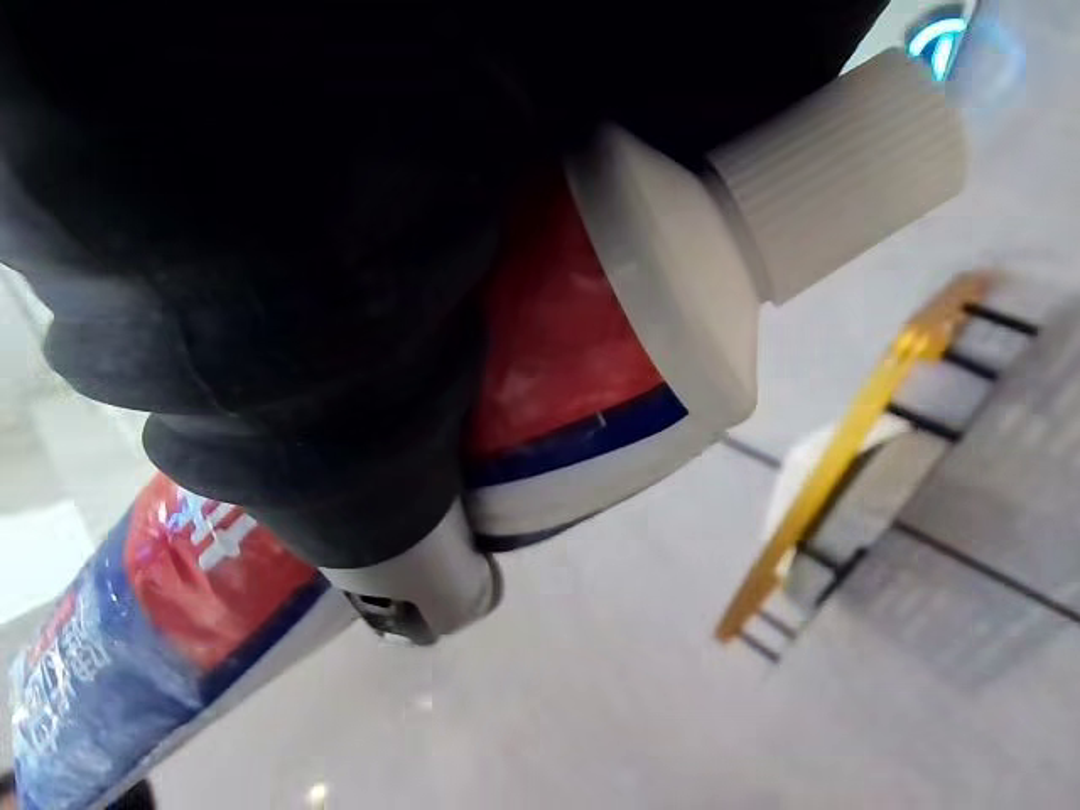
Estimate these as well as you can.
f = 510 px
Prompt: How far back from the lens is the white ribbed cap near (861, 159), in millimetres?
Response: 68 millimetres

Prompt: If you measured the white ribbed cap near (861, 159) with a tape, what would you get along its longest side, in millimetres?
Response: 33 millimetres

Prompt: Looking at the white ribbed cap near (861, 159), how wide is it, in millimetres?
Response: 22 millimetres

